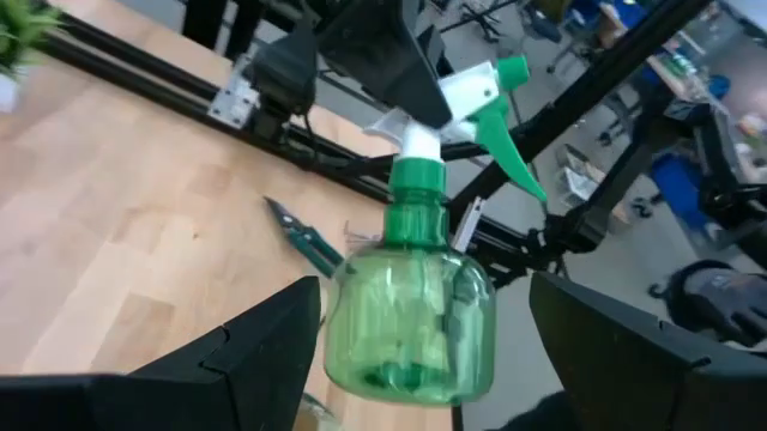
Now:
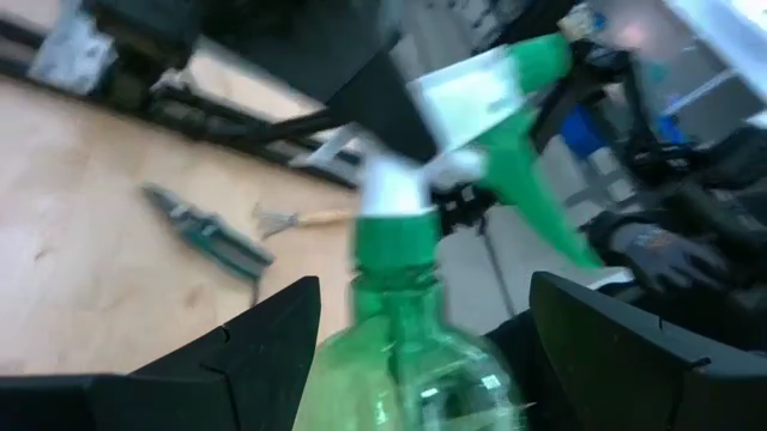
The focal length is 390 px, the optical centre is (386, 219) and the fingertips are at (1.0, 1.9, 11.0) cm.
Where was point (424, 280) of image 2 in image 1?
[434, 203]
